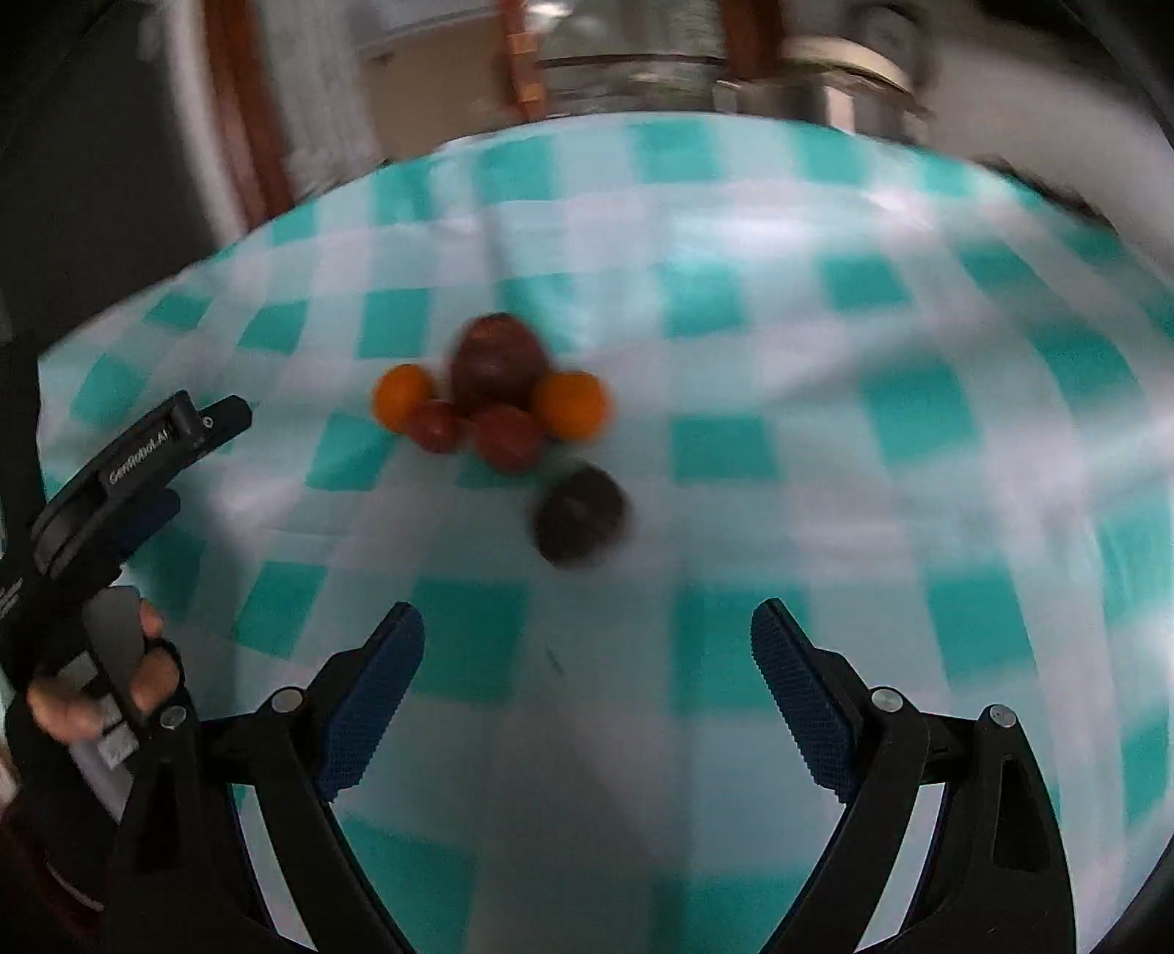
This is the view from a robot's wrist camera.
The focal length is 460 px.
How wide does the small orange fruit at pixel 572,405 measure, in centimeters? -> 4.1 centimeters
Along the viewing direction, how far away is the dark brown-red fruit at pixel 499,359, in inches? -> 9.4 inches
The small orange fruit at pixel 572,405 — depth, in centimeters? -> 23.3 centimeters
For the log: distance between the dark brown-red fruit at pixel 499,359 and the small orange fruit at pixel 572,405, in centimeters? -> 4.9 centimeters
